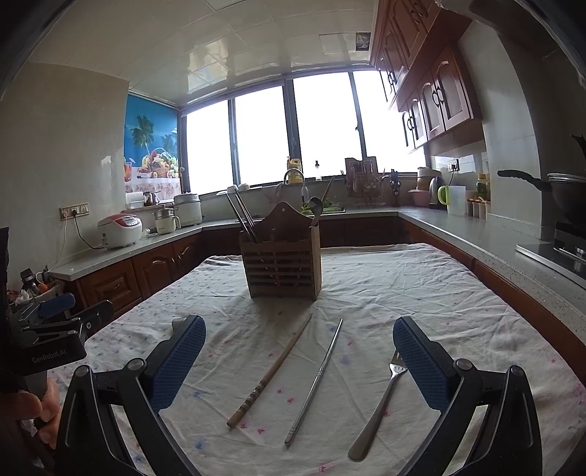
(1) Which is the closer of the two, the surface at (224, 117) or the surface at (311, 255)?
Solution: surface at (311, 255)
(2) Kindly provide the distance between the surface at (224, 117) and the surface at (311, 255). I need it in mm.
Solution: 2444
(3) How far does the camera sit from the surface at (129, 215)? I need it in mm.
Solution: 1184
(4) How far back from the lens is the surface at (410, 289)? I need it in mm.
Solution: 402
